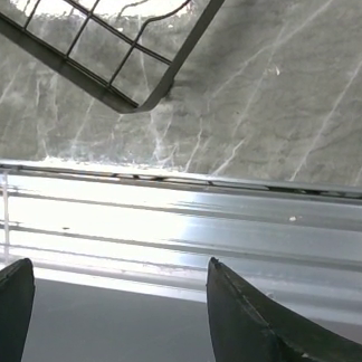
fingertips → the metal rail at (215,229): 19.0 centimetres
